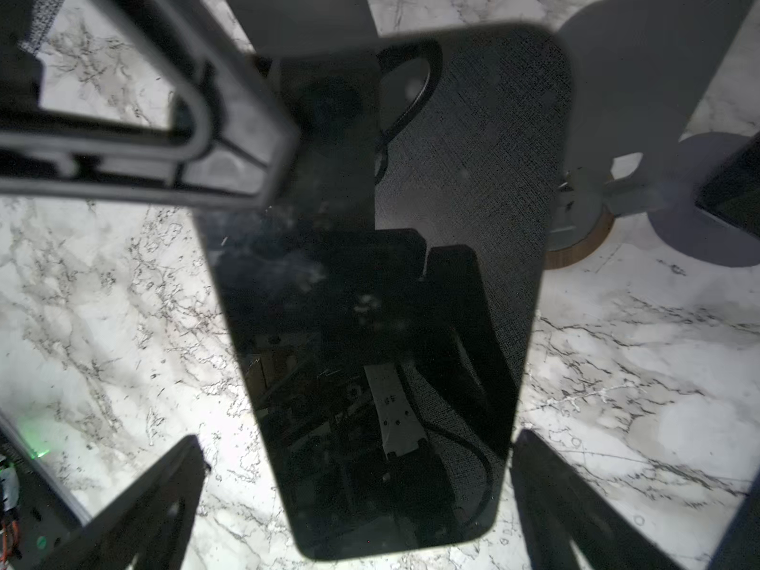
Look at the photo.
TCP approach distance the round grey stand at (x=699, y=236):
0.134m
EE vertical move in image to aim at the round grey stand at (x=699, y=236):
up
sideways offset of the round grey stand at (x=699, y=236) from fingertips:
right 0.237m
